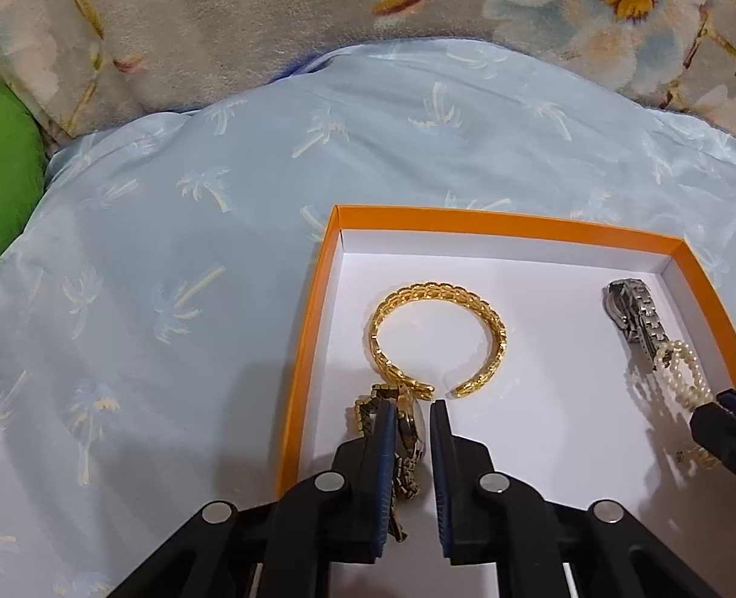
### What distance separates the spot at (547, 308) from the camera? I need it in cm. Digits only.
16.9

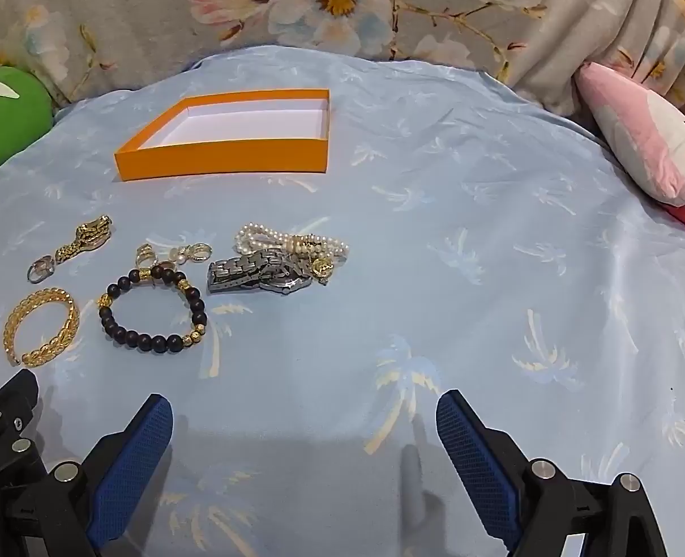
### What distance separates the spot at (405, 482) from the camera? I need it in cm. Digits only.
11.8

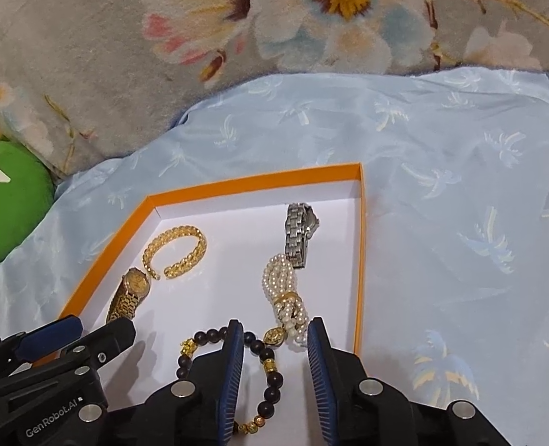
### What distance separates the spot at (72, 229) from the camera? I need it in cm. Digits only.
34.8

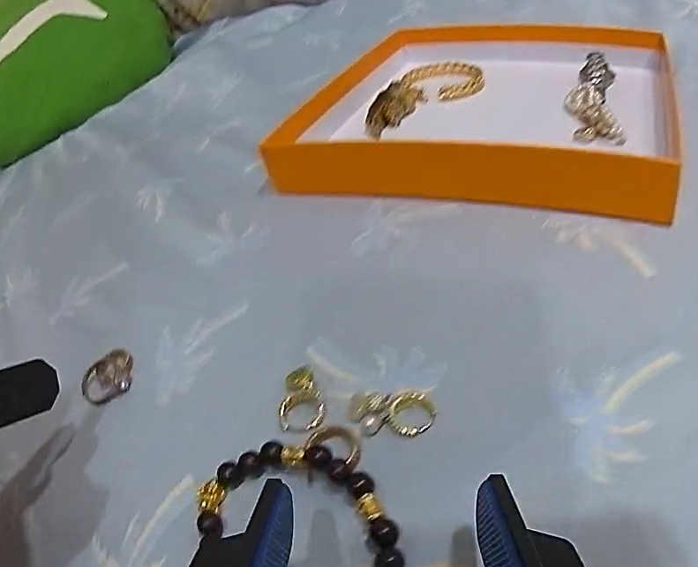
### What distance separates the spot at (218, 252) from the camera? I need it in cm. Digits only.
27.0

